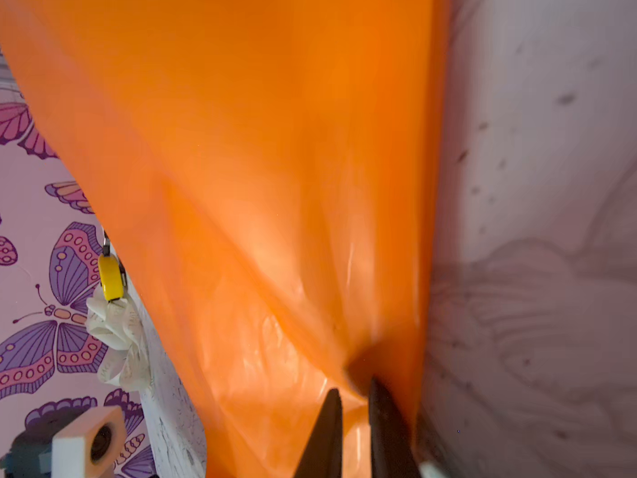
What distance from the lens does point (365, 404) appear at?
0.325 feet

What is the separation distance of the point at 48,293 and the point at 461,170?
0.749 meters

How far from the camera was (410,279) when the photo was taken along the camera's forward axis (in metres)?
0.076

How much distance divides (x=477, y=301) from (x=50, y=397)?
771mm

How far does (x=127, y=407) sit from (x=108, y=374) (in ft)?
0.497

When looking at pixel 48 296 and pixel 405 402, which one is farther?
pixel 48 296

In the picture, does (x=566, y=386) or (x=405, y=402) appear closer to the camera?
(x=566, y=386)

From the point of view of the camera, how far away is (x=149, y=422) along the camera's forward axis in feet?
1.852

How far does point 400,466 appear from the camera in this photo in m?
0.064

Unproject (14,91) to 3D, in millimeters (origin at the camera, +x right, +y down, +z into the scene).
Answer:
(-529, -245, 601)

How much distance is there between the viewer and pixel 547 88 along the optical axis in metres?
0.048

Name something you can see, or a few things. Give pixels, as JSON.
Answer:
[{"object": "bunched cream ribbon", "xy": [118, 338]}]

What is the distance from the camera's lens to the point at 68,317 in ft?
2.039

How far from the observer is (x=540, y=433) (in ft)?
0.196

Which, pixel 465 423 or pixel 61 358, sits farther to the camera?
pixel 61 358

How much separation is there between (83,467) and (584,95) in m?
0.290

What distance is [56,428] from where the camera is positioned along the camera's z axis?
21.6 centimetres

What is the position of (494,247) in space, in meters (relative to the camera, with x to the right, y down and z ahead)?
(0.037, 0.002, 0.060)
